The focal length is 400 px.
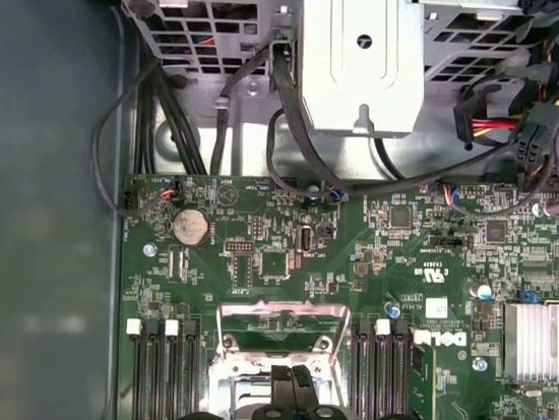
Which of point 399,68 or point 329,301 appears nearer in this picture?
point 399,68

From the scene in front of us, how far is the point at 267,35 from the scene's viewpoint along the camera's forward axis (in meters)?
0.191

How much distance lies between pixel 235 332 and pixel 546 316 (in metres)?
0.178

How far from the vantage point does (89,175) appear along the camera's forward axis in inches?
7.46

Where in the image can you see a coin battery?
(191, 227)

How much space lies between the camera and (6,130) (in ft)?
0.404

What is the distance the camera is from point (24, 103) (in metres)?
0.133

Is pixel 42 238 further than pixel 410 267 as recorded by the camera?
No

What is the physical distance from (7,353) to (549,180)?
280mm

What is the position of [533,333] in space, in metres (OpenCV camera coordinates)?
(0.144, 0.070, 0.231)

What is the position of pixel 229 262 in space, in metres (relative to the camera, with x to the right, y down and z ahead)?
(-0.029, 0.031, 0.233)

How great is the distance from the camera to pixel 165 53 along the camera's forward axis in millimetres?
214

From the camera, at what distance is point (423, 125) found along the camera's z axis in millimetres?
257

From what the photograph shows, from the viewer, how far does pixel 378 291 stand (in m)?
0.238

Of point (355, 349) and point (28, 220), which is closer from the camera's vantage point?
point (28, 220)

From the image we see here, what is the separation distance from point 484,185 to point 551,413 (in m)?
0.140

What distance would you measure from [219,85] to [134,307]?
0.474 feet

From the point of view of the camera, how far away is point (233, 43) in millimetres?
201
